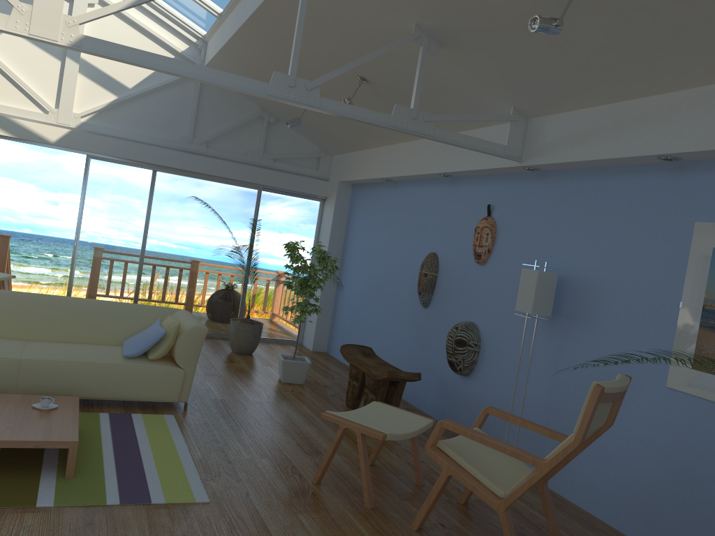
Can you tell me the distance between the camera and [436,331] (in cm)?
572

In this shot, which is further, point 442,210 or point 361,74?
point 442,210

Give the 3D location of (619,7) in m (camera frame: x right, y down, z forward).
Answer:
(1.30, -1.29, 3.07)

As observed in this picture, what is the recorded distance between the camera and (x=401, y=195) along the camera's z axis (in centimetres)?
671

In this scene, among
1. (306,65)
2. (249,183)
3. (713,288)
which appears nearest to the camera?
(713,288)

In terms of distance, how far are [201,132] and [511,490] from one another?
590 cm

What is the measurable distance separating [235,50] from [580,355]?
4512 mm

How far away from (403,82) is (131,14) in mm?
3835

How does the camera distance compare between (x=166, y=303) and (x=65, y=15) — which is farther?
(x=166, y=303)

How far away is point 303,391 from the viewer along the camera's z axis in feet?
19.0

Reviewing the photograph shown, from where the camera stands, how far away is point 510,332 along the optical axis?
15.7 feet

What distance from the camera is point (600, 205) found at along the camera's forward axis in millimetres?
4117

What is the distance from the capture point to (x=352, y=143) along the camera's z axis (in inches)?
286

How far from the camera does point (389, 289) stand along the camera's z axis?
668 centimetres

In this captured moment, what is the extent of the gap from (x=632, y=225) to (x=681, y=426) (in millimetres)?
1221

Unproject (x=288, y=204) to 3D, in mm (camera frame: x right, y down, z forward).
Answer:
(-898, -825, 8089)

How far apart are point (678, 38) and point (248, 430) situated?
3.56 metres

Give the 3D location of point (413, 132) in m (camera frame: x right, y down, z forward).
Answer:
(0.38, -0.92, 4.22)

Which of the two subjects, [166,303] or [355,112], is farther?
[166,303]

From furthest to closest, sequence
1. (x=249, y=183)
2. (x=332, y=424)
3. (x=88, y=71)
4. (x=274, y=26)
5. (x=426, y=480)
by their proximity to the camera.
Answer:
(x=249, y=183), (x=88, y=71), (x=274, y=26), (x=332, y=424), (x=426, y=480)

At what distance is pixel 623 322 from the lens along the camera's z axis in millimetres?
3825

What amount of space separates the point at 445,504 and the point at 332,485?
676 millimetres

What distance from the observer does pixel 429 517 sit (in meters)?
3.43
